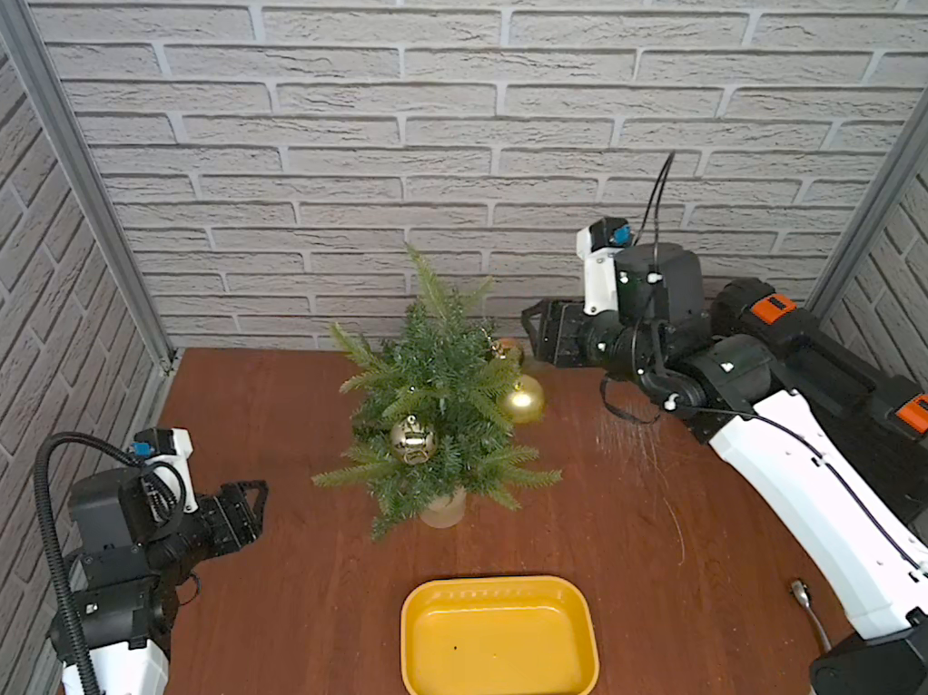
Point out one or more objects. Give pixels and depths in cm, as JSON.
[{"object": "wooden tree base", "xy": [446, 511], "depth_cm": 97.8}]
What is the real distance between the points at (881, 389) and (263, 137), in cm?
89.5
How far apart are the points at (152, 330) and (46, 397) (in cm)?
31.5
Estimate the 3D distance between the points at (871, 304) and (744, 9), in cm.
50.3
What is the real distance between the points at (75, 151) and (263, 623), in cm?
71.9
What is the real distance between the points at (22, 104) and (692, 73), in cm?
88.2
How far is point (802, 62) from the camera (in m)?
0.868
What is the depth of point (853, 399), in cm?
84.7
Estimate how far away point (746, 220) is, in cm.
106.3
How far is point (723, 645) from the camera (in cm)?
89.6
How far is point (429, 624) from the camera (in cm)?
90.0
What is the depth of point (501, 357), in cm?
76.6
